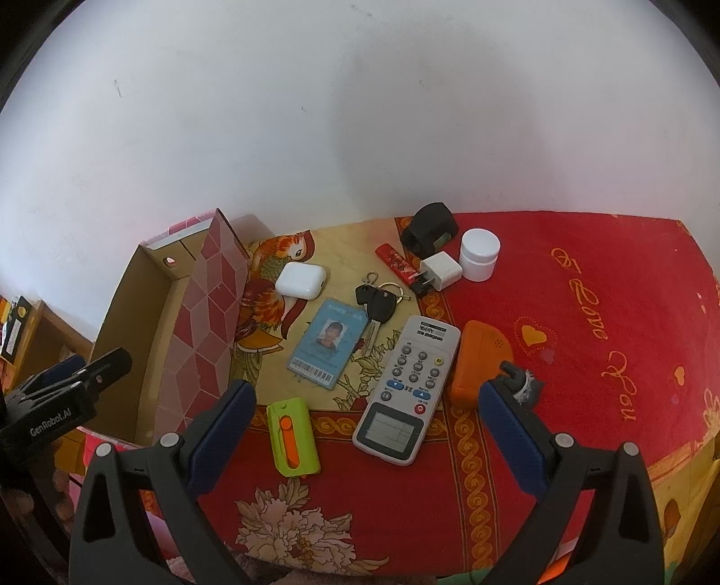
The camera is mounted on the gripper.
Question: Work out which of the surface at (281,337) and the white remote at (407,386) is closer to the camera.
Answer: the white remote at (407,386)

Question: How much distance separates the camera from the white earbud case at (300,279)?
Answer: about 31.5 centimetres

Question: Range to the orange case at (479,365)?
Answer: about 20.0 centimetres

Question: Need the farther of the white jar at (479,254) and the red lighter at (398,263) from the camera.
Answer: the red lighter

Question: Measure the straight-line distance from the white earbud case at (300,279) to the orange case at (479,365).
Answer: about 21.4 centimetres

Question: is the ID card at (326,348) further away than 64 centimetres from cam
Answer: no

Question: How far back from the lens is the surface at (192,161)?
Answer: about 30.8 centimetres

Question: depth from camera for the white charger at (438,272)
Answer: about 27.3 centimetres

